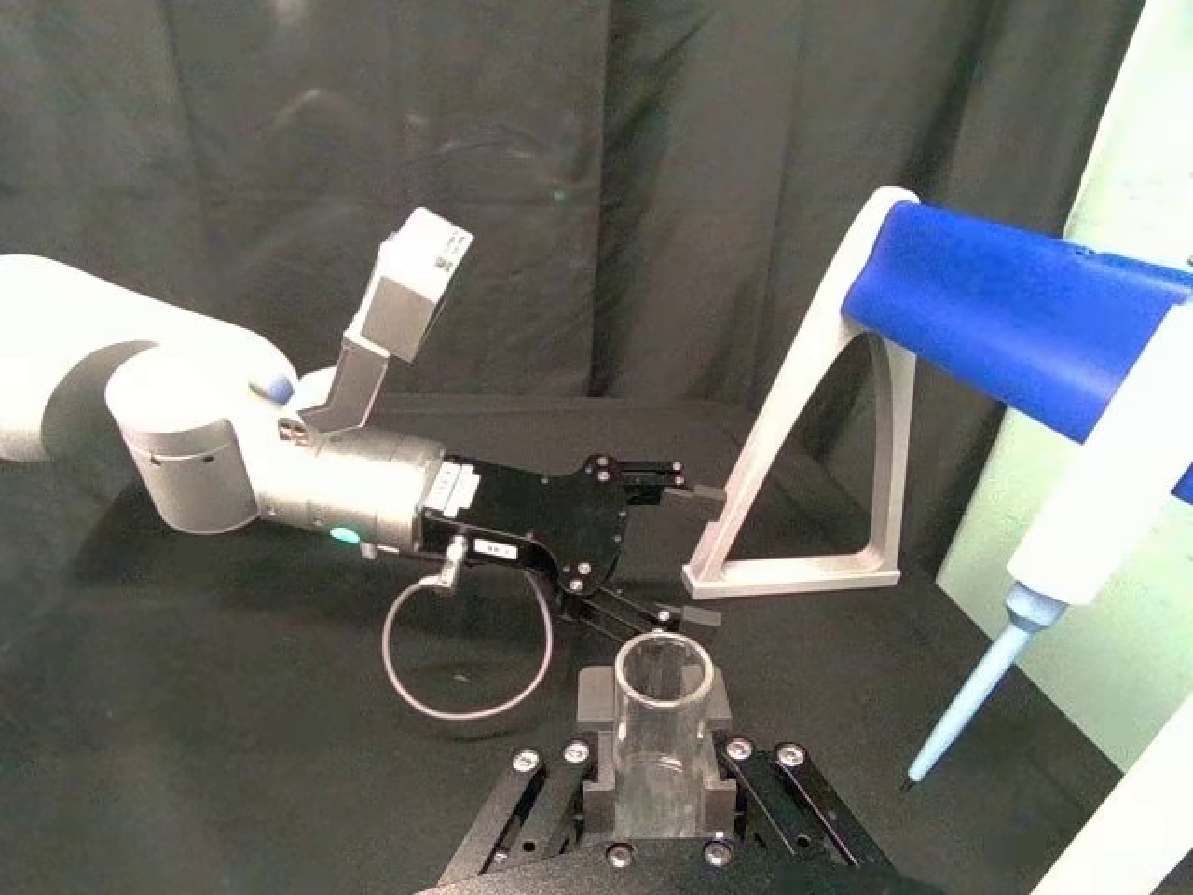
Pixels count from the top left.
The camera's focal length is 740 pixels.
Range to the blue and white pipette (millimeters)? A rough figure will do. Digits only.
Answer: 235
